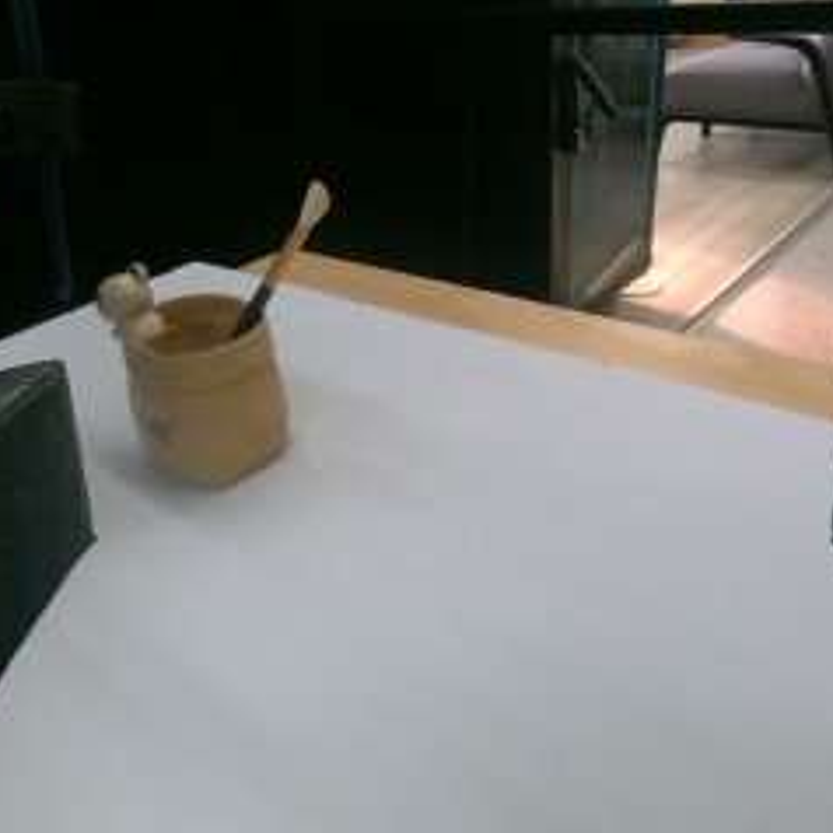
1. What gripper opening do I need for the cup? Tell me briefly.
Just about 7.5 cm.
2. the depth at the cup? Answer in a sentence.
It's roughly 35.3 cm from the lens.
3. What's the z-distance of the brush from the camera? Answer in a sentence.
I'd estimate 35.5 cm.
